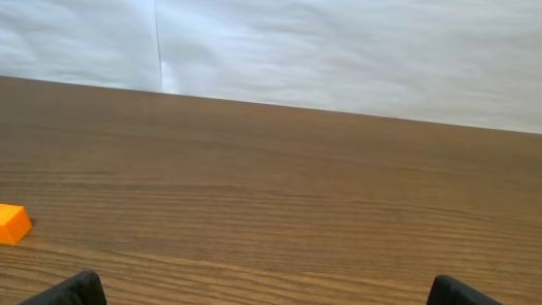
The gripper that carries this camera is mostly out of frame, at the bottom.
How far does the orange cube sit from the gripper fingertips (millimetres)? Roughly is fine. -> Looks like 308 mm.
